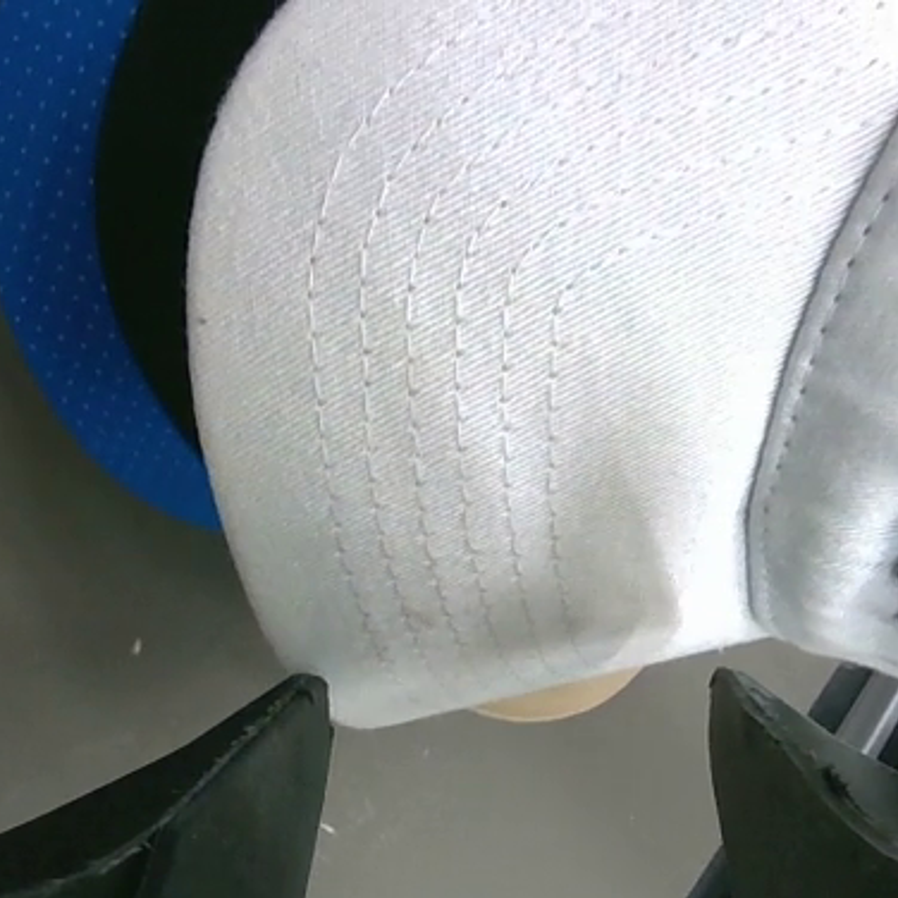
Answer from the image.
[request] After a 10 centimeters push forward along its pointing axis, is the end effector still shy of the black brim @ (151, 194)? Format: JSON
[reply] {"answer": false}
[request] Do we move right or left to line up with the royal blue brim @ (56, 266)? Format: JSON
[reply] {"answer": "left"}
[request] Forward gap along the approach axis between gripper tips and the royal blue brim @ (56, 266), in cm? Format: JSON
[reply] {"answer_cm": 7.7}
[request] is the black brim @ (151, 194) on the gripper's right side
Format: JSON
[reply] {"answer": false}
